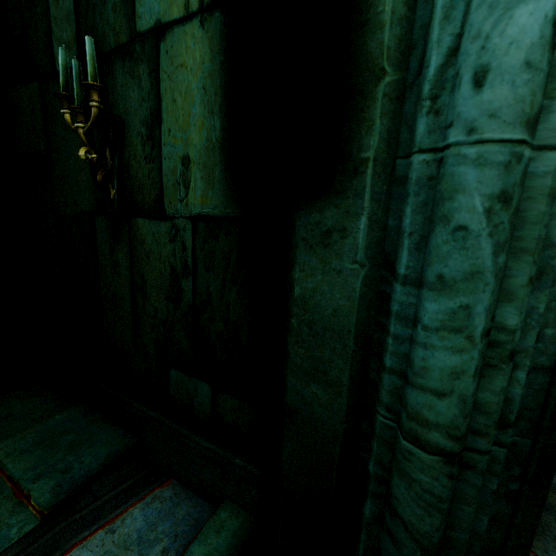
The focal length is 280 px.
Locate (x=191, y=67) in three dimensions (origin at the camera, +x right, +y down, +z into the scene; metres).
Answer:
(-0.47, -1.15, 1.52)

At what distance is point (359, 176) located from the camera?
2.13 feet

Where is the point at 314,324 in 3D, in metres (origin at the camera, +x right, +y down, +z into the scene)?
(0.10, 0.13, 0.77)

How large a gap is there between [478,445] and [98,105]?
2.27 meters

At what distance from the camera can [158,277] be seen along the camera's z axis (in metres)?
1.93

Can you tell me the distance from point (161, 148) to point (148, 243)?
628mm

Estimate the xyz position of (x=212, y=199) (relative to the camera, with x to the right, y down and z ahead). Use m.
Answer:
(-0.38, -0.45, 1.59)

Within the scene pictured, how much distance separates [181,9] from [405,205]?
1.75 m

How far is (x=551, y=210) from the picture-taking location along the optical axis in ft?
1.67

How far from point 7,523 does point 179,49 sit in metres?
2.71

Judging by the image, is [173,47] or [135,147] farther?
[135,147]

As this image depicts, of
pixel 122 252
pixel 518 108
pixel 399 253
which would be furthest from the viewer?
pixel 122 252

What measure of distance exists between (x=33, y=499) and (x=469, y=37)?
102 inches

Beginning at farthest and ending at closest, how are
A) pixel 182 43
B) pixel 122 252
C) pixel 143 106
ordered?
pixel 122 252 > pixel 143 106 > pixel 182 43

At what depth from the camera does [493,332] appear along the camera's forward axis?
541mm

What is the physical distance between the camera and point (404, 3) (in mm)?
578

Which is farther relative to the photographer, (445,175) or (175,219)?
(175,219)

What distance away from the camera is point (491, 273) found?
1.61 feet

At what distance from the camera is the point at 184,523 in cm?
153

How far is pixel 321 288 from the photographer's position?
74cm

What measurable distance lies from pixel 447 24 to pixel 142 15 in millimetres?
1899

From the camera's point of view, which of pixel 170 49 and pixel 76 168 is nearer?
pixel 170 49

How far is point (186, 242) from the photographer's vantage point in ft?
5.74
